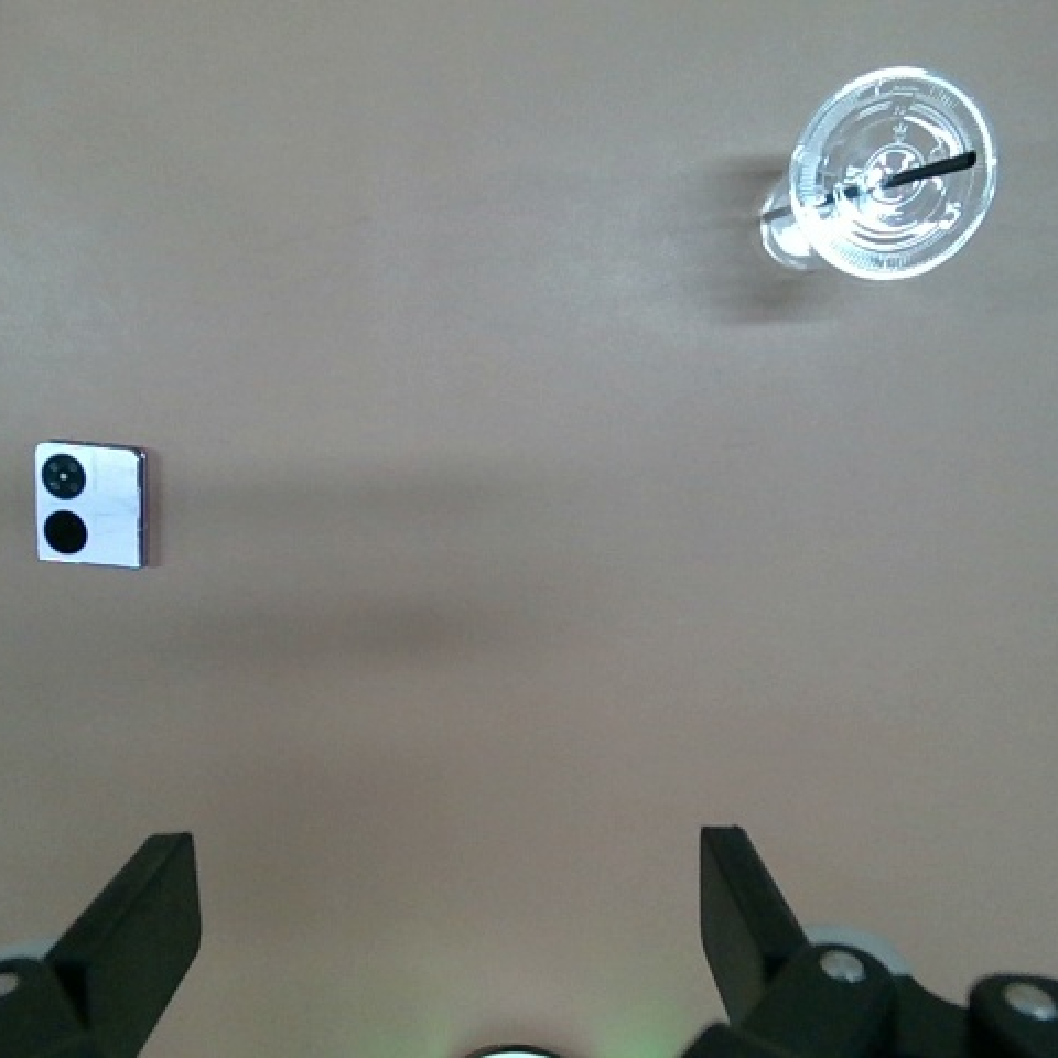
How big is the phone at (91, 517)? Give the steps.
Real span ≈ 8.4 cm
Endpoints: (91, 444), (91, 563)
Apparent span = 563 - 444 = 119 px
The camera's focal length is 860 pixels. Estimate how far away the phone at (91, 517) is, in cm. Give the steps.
Distance from the camera = focal length * real span / apparent span = 860 * 8.4 / 119 = 60.7 cm
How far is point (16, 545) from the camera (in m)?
0.618
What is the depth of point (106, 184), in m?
0.563
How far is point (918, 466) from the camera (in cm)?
57.1
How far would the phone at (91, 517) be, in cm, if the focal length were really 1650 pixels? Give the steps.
Distance from the camera = focal length * real span / apparent span = 1650 * 8.4 / 119 = 116.5 cm
